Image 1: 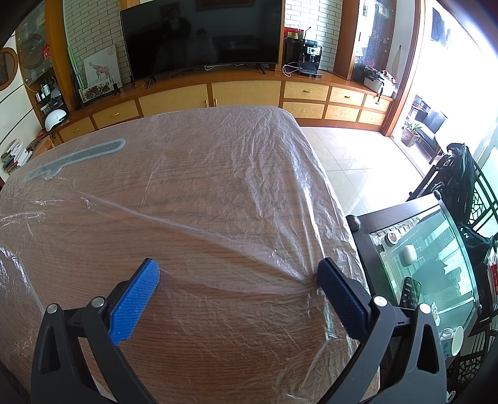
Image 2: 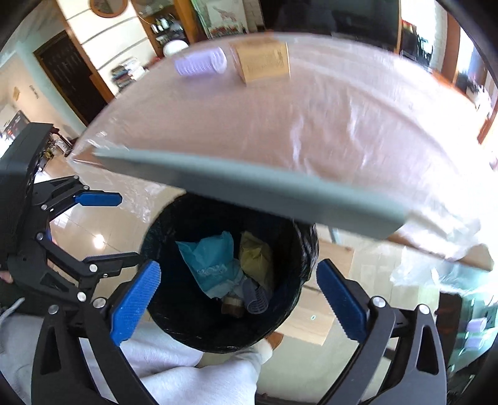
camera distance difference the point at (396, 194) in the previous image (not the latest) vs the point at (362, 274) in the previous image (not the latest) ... 1043 millimetres.
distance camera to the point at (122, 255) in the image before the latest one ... 116 millimetres.
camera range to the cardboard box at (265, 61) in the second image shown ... 166 millimetres.
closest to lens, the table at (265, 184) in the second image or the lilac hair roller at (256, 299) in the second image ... The table.
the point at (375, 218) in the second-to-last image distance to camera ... 410 millimetres.
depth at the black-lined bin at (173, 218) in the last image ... 297 millimetres.
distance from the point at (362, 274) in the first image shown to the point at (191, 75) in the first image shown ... 1657 millimetres.
